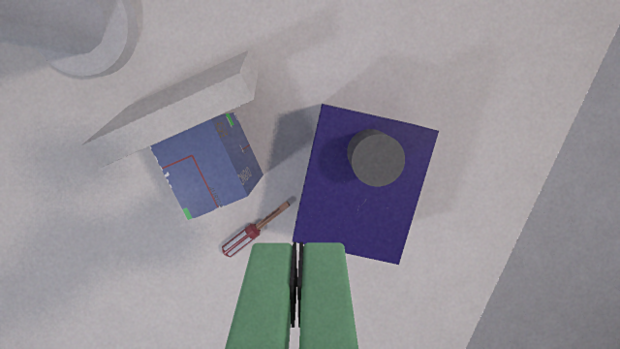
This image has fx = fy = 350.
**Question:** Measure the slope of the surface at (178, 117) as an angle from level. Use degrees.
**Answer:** 18°

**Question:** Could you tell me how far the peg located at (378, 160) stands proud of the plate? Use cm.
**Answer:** 3.9 centimetres

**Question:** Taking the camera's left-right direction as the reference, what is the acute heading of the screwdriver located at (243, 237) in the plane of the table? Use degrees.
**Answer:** 39°

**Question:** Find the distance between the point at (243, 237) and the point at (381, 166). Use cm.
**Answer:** 17.4 centimetres

